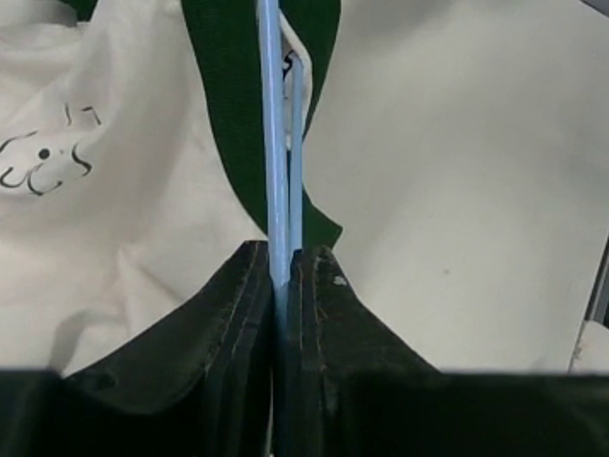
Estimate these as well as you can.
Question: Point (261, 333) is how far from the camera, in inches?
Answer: The camera is 4.1 in from point (261, 333).

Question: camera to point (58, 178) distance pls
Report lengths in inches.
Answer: It's about 11.3 in away.

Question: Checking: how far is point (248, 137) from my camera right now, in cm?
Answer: Estimated at 24.4 cm.

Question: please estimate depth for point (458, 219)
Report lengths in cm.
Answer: Roughly 45.5 cm.

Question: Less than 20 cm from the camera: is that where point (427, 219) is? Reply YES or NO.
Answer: NO

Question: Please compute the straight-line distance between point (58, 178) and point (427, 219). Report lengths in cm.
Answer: Around 24.8 cm, point to point.

